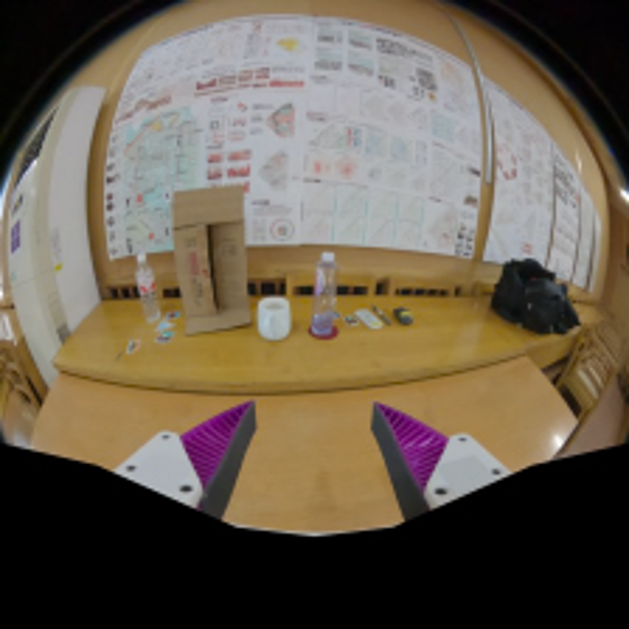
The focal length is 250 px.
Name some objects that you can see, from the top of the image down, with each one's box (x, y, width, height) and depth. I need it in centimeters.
- cardboard box: [171, 185, 79, 149]; 61.7 cm
- clear plastic bottle: [135, 253, 25, 70]; 63.3 cm
- clear plastic bottle: [312, 253, 25, 84]; 60.8 cm
- wooden chair: [286, 270, 90, 25]; 92.7 cm
- wooden chair: [388, 275, 73, 23]; 99.3 cm
- white mug: [258, 298, 34, 42]; 61.9 cm

